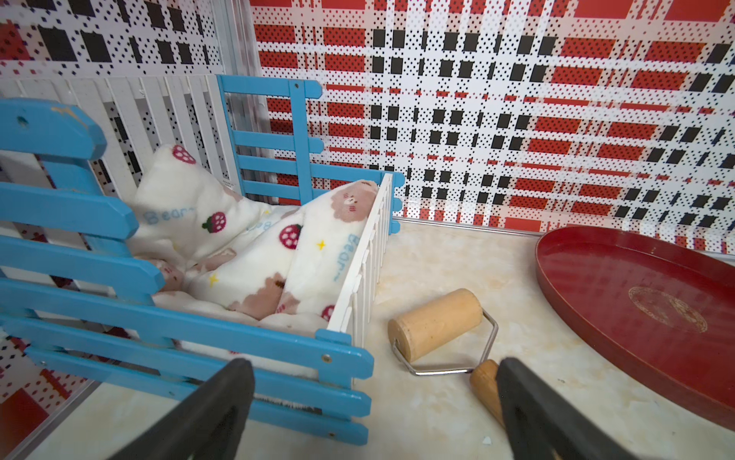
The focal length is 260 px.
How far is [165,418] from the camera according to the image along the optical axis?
6.8cm

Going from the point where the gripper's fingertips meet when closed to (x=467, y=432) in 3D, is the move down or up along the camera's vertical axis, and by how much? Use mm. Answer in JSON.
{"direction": "down", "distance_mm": 100}

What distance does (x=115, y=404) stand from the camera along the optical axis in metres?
0.205

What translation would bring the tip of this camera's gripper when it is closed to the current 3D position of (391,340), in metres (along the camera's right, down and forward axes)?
(0.020, 0.056, 0.163)

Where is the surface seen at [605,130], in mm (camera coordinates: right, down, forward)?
(388, -151, 426)

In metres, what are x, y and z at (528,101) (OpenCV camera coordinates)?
(0.256, -0.193, 0.421)

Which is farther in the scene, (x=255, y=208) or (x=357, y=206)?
(x=255, y=208)

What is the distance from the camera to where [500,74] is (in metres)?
0.407

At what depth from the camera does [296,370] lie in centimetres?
17.3

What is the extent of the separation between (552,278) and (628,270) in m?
0.132

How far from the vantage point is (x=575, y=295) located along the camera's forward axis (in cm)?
33.1

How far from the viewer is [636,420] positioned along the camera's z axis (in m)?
0.214

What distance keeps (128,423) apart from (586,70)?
2.150ft

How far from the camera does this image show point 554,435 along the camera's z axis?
0.214 ft

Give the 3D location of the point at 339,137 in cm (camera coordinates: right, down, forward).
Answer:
(-6.2, -16.1, 49.2)

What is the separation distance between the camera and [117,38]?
25.8 cm

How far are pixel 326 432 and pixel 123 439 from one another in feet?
0.485

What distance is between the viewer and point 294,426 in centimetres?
19.3

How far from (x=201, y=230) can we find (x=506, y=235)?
471 millimetres

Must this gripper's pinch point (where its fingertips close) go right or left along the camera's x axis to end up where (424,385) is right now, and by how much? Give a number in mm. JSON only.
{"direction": "right", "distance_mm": 47}

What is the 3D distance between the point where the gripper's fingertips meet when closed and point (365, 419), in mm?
144

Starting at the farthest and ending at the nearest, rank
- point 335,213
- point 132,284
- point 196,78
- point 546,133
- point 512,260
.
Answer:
point 546,133 → point 512,260 → point 196,78 → point 335,213 → point 132,284

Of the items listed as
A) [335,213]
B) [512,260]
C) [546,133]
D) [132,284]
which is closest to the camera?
[132,284]

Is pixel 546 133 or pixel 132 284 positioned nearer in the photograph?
pixel 132 284

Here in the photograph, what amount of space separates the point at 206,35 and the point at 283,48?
4.36 inches

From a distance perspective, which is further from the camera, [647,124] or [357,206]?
[647,124]

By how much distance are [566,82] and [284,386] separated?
1.738ft
